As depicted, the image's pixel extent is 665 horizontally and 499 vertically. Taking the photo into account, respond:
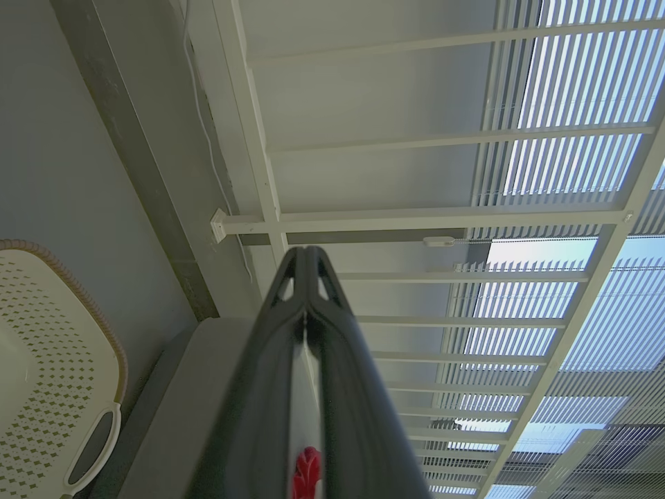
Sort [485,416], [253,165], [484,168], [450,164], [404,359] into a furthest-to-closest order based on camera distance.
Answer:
[485,416]
[404,359]
[450,164]
[484,168]
[253,165]

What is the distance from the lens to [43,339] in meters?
0.41

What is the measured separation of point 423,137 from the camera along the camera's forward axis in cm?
70.9

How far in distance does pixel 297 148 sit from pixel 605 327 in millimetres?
1193

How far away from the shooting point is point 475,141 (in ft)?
2.32

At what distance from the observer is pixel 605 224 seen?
860mm

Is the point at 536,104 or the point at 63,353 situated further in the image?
the point at 536,104

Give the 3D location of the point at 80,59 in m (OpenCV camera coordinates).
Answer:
(-0.411, -0.312, 0.491)

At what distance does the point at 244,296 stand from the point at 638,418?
171.5 centimetres

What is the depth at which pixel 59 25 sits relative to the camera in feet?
1.50

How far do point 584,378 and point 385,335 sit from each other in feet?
2.59

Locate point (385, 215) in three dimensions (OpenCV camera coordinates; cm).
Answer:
(12.5, -8.1, 83.7)

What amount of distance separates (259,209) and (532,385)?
1.13m

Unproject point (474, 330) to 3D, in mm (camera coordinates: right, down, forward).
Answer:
(469, 268, 1195)

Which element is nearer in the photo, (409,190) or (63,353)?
(63,353)

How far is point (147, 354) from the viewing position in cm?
69.0

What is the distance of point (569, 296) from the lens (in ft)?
3.52

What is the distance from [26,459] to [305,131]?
876 mm

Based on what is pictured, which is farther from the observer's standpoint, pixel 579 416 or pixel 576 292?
pixel 579 416

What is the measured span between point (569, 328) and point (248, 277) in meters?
0.98

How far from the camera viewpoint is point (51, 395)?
1.375ft

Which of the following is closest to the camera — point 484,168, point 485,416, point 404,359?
point 484,168

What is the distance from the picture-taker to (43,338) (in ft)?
1.34
